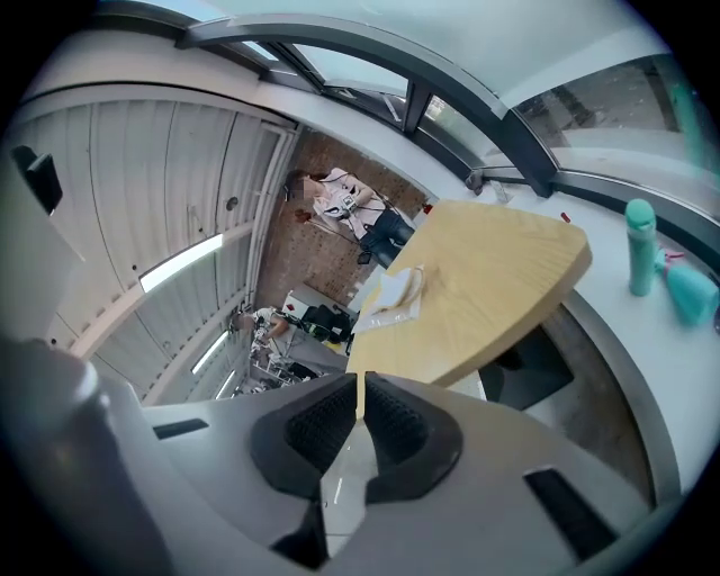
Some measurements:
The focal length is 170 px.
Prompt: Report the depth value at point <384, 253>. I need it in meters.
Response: 1.318 meters.

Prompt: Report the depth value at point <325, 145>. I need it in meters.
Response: 2.091 meters.

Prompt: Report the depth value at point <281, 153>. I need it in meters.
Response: 1.951 meters.

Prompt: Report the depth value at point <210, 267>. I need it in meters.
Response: 2.424 meters.

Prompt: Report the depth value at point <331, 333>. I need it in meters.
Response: 2.542 meters.

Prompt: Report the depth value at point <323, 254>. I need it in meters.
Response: 3.172 meters.

